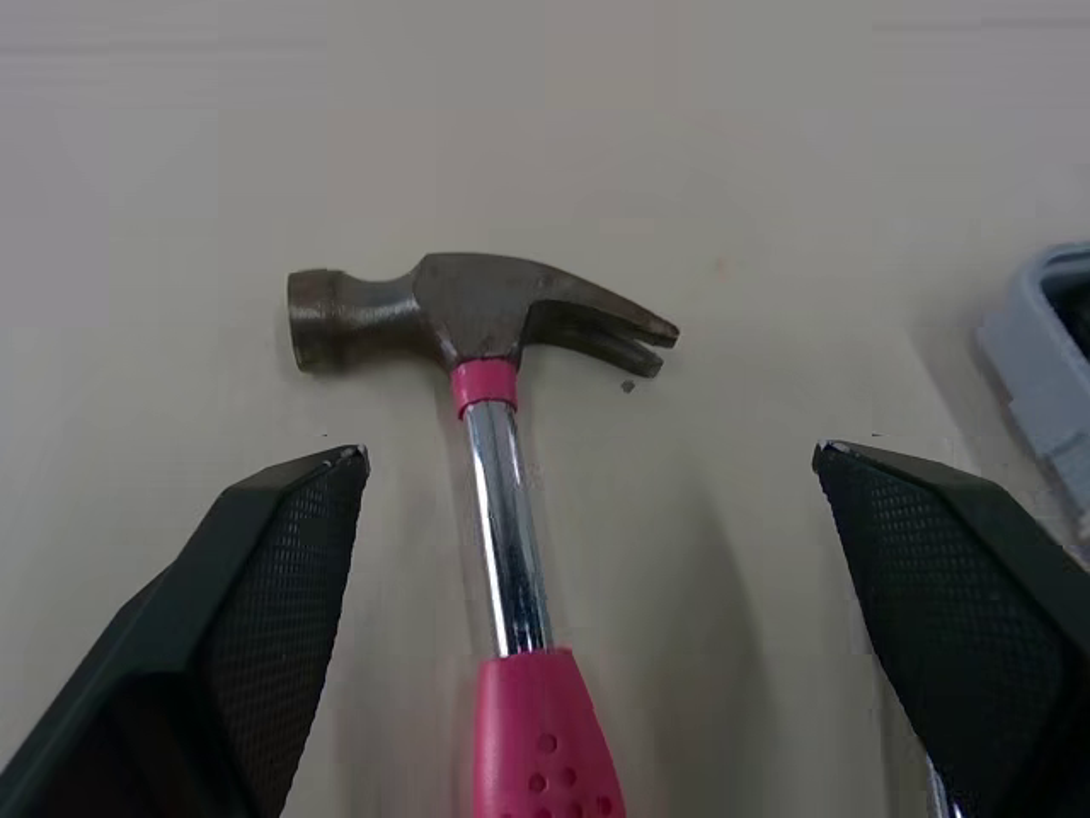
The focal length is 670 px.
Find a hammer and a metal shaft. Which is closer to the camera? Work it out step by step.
Hammer: pixel (467, 311), depth ≈ 13.9 cm
Metal shaft: pixel (520, 626), depth ≈ 11.6 cm
Comparison: 11.6 < 13.9
Closer: metal shaft
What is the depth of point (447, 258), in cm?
14.5
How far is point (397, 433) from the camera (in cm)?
14.4
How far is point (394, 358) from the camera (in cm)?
15.4
